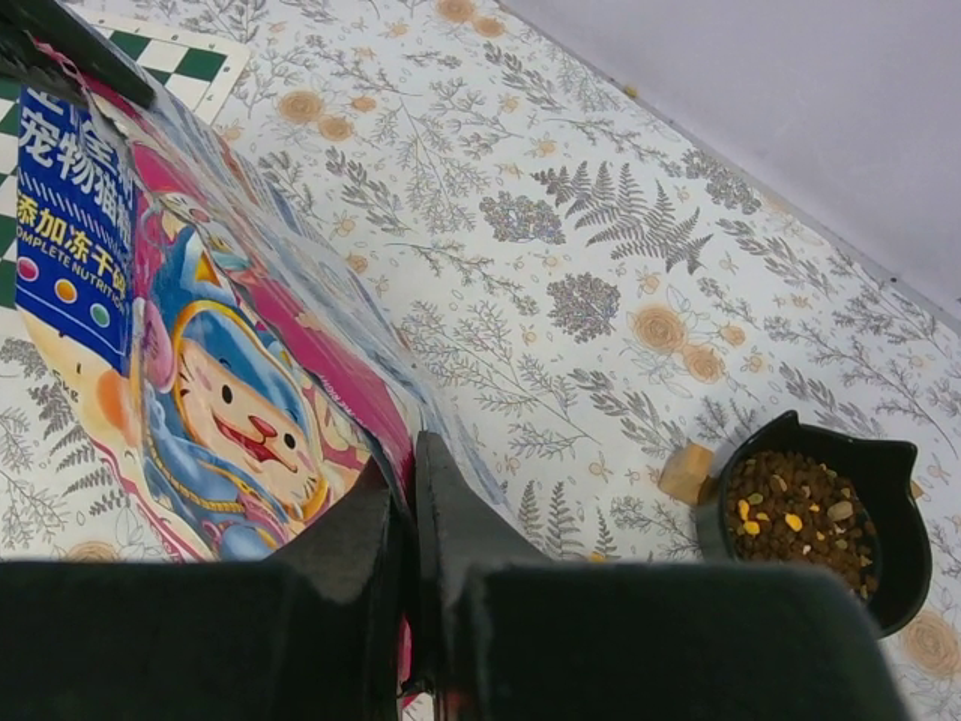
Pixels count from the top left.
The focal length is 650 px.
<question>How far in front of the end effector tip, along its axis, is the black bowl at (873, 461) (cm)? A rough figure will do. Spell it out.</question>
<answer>thirteen centimetres</answer>
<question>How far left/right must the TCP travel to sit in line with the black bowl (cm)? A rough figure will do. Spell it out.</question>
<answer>twenty-eight centimetres right</answer>
